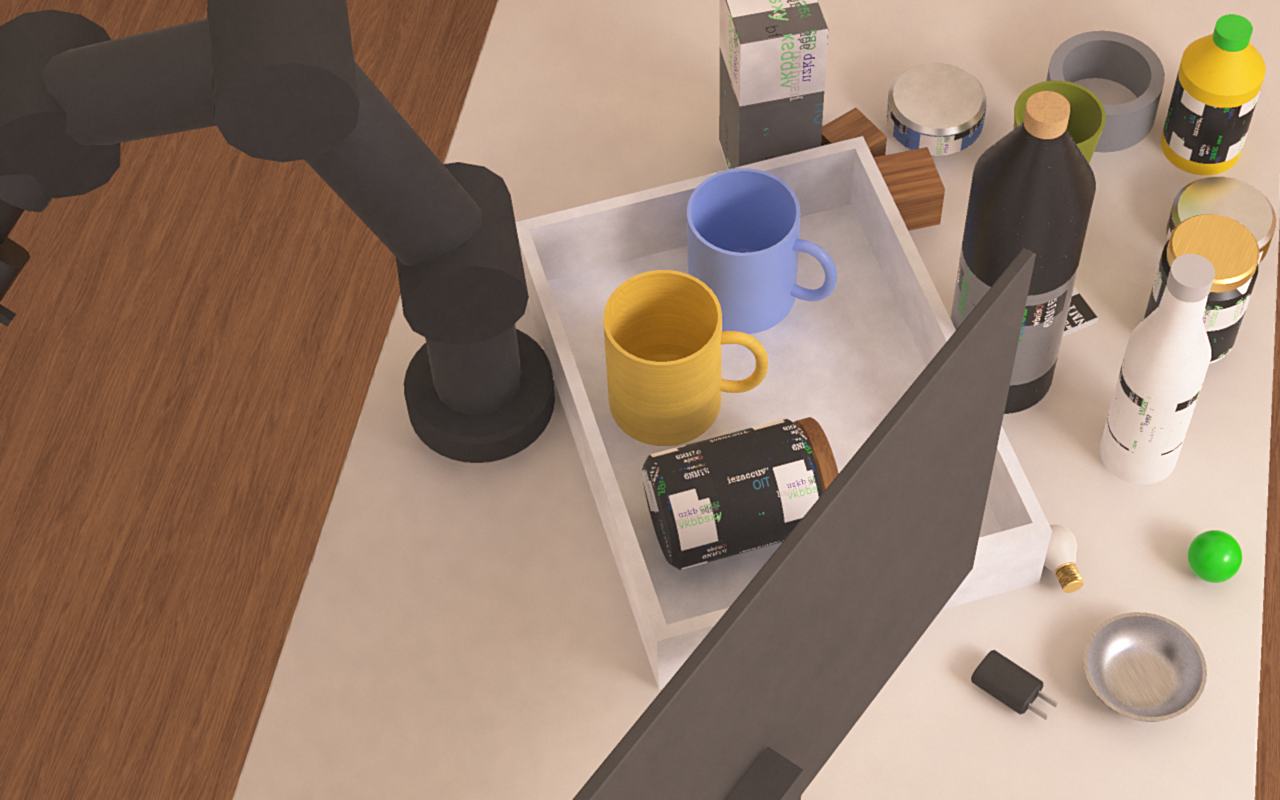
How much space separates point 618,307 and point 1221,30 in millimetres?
545

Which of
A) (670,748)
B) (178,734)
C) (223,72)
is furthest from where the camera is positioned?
(178,734)

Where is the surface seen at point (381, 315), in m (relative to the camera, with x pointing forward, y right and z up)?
(2.897, -0.351, 0.115)

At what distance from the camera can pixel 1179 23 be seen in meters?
1.935

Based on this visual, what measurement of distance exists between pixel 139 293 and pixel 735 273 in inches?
57.66

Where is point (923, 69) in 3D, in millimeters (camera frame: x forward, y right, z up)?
(1864, 248, 289)

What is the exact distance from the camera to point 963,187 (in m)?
1.832

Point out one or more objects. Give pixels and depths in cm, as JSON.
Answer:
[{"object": "block", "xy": [914, 186], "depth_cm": 177.2}]

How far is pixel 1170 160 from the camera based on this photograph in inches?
72.46

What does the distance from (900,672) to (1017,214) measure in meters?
0.346

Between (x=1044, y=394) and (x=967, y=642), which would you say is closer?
(x=967, y=642)

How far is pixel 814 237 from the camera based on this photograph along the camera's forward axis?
1802mm

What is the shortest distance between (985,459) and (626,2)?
30.82 inches

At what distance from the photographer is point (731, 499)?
1.561 metres

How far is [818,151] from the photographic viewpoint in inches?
69.34

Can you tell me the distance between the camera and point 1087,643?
155.2 cm

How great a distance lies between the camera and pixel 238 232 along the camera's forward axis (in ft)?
9.800

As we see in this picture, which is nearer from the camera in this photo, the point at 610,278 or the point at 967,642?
the point at 967,642
